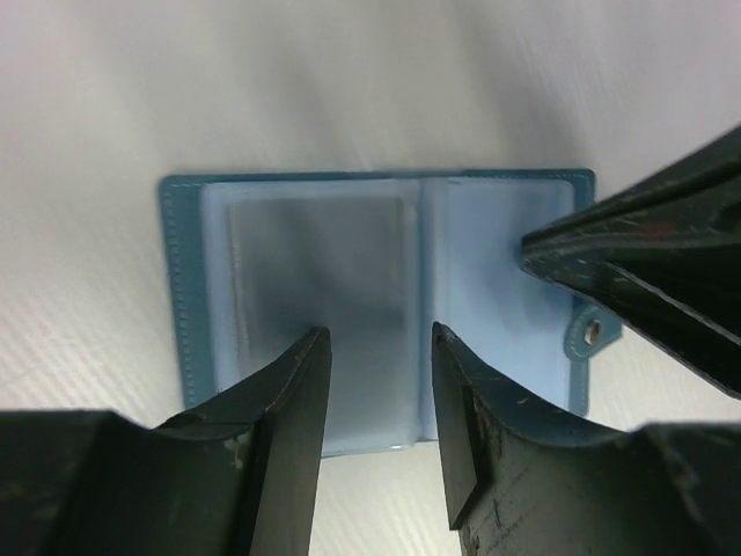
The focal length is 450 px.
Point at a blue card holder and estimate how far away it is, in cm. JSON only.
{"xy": [185, 290], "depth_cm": 14.4}
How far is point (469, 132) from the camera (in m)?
0.16
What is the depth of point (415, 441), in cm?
17.0
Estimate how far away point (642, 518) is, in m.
0.04
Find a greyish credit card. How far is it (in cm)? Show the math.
Position in the image: (318, 261)
Edge pixels: (237, 325), (411, 321)
Span in the image = sqrt((411 - 237)^2 + (325 - 321)^2) = 174 px
True span ≈ 5.8 cm
Depth = focal length * true span / span in the image = 450 * 5.8 / 174 = 15.0 cm
